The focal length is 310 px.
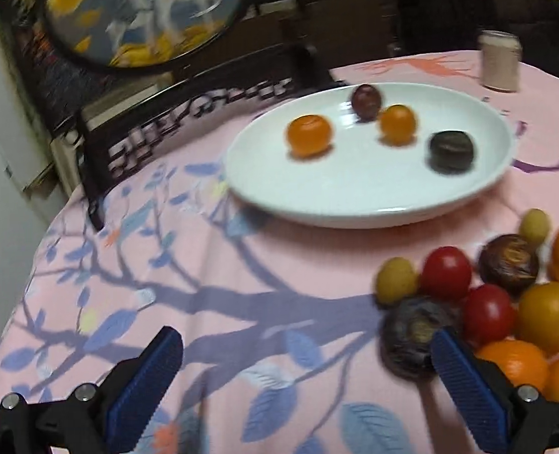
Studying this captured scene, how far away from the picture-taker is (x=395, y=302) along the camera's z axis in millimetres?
139

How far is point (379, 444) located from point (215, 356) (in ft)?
0.316

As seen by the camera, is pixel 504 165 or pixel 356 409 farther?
pixel 504 165

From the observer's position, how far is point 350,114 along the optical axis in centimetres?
33.2

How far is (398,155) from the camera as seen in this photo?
254mm

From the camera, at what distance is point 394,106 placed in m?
0.255

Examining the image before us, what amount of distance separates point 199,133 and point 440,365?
0.419 meters

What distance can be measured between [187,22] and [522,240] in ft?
1.403

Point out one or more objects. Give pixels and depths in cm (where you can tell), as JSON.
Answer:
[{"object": "drink can", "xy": [500, 59], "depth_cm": 30.5}, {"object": "dark fruit", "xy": [415, 332], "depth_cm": 12.1}, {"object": "white plate", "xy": [355, 202]}]

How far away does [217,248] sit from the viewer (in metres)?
0.224

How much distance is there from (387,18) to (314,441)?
1236 millimetres

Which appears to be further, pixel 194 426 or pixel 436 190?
pixel 436 190

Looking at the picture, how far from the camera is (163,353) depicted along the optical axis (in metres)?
0.094

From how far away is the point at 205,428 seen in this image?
128mm

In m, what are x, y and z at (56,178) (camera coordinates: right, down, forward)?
(-1.060, -0.238, 1.164)

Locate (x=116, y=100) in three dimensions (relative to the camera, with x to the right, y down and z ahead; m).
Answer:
(-0.650, -0.497, 1.021)

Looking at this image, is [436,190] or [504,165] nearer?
[504,165]

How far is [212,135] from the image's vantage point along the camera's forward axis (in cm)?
41.2
